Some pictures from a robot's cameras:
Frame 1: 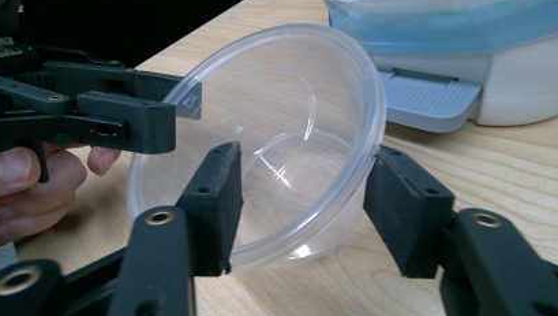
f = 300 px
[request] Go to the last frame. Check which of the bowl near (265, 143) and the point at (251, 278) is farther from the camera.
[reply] Of the two, the bowl near (265, 143) and the point at (251, 278), the farther is the bowl near (265, 143).
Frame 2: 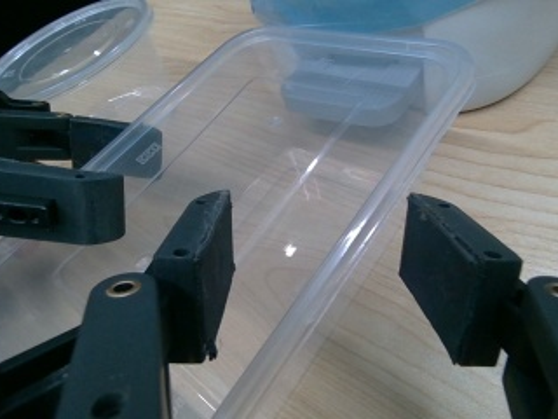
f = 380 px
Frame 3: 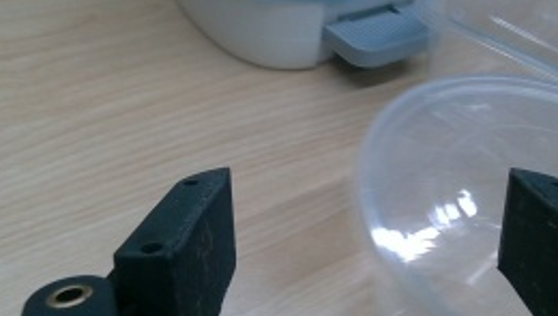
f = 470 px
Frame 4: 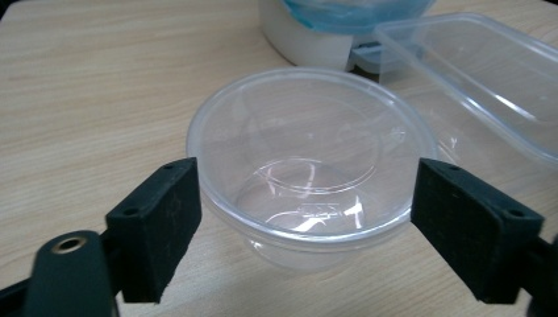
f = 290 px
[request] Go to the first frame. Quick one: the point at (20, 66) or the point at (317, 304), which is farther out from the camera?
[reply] Looking at the point at (317, 304) and the point at (20, 66), the one further back is the point at (20, 66).
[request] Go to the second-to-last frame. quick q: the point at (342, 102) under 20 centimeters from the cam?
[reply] Nope.
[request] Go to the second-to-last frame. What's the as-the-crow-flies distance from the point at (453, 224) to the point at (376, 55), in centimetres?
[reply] The direct distance between the point at (453, 224) and the point at (376, 55) works out to 10.4 centimeters.
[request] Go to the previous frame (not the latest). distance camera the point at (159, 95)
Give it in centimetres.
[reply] Along the camera's viewing axis, the point at (159, 95) is 26.1 centimeters out.
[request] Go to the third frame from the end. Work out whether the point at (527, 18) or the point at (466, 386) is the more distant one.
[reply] Of the point at (527, 18) and the point at (466, 386), the one with the larger depth is the point at (527, 18).
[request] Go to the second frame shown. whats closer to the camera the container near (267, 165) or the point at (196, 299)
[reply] Comparing how far the container near (267, 165) and the point at (196, 299) are from the camera, the nearer is the point at (196, 299).
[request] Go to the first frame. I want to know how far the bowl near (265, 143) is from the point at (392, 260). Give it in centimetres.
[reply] The direct distance between the bowl near (265, 143) and the point at (392, 260) works out to 10.0 centimeters.
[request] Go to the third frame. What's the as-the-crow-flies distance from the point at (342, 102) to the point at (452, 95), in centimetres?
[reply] In the real scene, the point at (342, 102) and the point at (452, 95) are separated by 9.4 centimeters, point to point.
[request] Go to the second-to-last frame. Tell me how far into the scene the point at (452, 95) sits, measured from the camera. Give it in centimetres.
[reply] The depth of the point at (452, 95) is 17.4 centimeters.
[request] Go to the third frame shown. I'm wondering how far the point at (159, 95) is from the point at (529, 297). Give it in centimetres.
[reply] Straight-line distance, the point at (529, 297) to the point at (159, 95): 22.0 centimeters.
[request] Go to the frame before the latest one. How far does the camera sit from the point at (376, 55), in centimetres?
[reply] The range from the camera to the point at (376, 55) is 25.0 centimeters.
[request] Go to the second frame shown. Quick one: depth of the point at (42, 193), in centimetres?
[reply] Looking through the camera, the point at (42, 193) is about 9.7 centimeters away.
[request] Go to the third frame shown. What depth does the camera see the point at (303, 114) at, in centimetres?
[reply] The point at (303, 114) is at a depth of 25.4 centimeters.
